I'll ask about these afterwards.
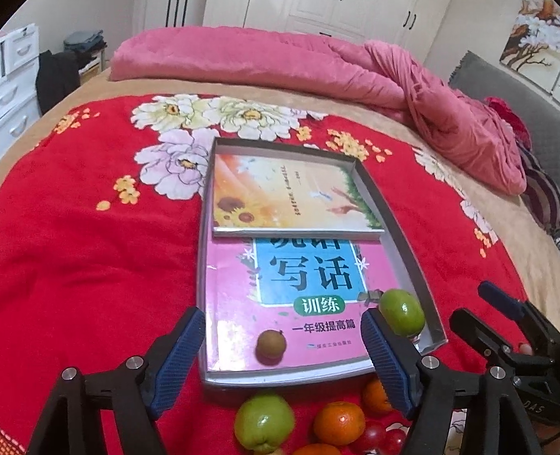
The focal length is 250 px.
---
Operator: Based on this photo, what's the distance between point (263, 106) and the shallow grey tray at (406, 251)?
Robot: 382mm
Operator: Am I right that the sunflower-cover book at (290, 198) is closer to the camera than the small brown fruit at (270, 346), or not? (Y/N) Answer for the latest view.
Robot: N
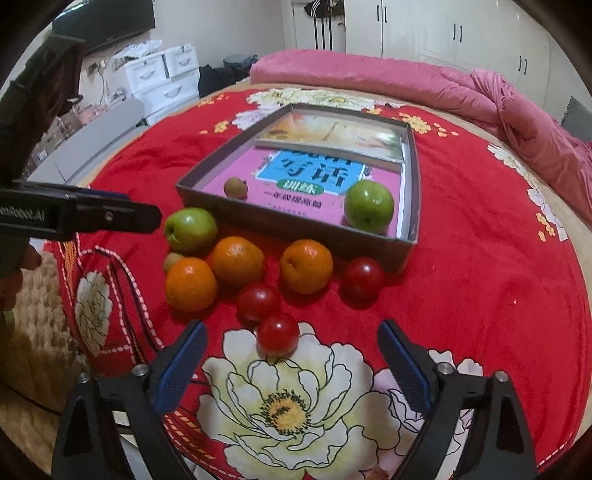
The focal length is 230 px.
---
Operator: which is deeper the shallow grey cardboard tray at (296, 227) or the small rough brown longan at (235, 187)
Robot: The small rough brown longan
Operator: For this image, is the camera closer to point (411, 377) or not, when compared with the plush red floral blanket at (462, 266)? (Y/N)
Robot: Y
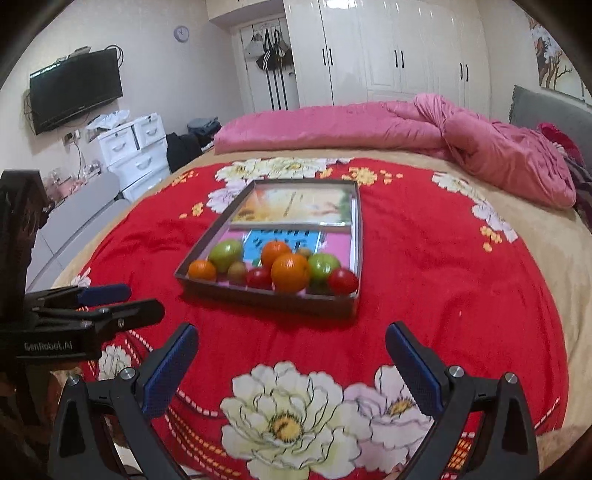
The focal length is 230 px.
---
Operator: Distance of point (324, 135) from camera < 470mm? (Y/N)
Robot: N
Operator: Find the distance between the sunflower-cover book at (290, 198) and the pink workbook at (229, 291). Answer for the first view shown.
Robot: 141mm
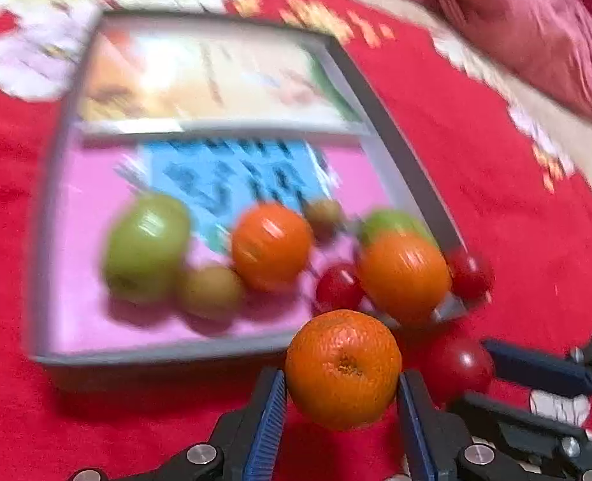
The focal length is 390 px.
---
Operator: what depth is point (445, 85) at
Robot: 403mm
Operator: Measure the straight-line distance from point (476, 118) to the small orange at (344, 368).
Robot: 373mm
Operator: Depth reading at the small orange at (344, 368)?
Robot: 108mm
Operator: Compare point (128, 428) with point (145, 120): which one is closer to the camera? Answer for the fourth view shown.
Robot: Point (128, 428)
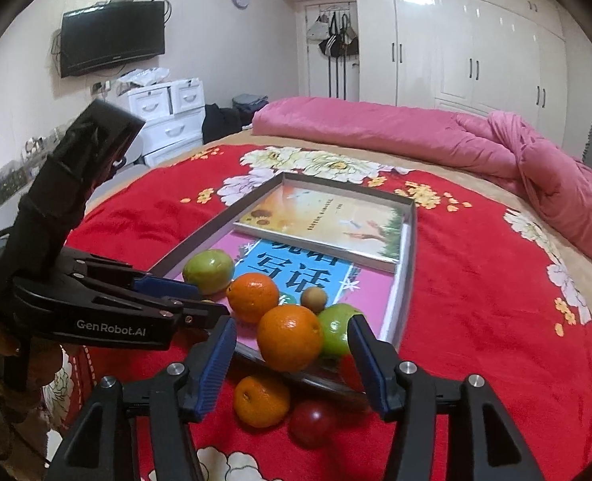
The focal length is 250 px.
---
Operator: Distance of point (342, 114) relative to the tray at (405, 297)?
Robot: 717mm
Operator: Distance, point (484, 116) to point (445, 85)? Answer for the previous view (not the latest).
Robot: 56mm
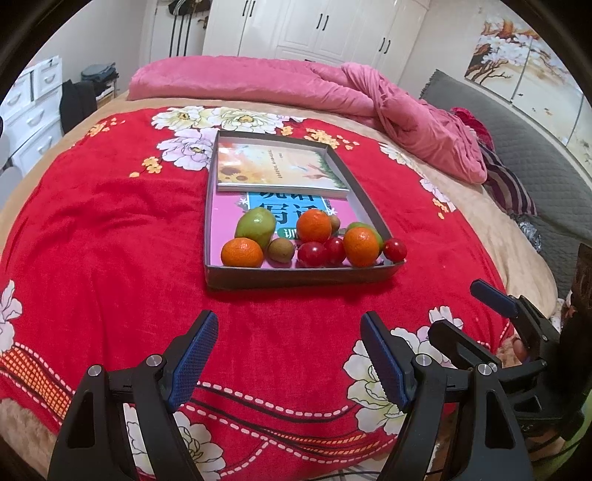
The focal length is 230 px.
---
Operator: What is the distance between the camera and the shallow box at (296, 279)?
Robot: 222mm
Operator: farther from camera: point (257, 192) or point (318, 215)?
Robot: Point (257, 192)
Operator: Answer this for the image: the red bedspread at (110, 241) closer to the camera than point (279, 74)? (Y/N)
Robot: Y
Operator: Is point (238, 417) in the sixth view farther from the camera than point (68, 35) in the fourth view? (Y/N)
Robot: N
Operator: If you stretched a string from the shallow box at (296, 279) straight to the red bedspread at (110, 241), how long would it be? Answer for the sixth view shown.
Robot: 220mm
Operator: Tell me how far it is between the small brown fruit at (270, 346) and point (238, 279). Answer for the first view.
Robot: 74mm
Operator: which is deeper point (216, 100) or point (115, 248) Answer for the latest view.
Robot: Point (216, 100)
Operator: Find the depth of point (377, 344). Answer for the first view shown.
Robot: 89mm
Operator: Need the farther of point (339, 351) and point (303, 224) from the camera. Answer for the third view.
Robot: Point (303, 224)
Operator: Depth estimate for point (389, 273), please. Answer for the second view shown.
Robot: 165mm
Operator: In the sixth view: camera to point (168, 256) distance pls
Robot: 215mm
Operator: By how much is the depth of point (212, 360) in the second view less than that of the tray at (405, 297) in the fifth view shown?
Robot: 56mm
